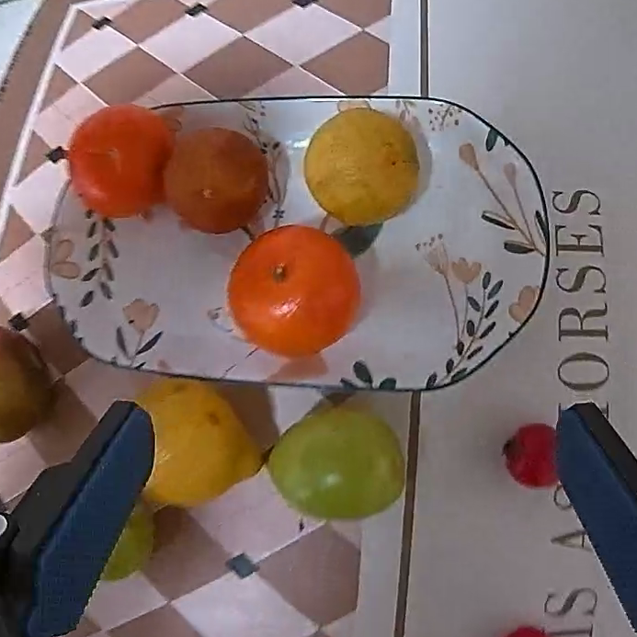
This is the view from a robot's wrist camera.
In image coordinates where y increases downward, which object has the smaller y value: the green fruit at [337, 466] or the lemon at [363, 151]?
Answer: the lemon
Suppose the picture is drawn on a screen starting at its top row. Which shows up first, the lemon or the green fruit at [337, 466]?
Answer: the lemon
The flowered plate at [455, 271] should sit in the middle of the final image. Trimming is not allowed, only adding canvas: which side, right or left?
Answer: right
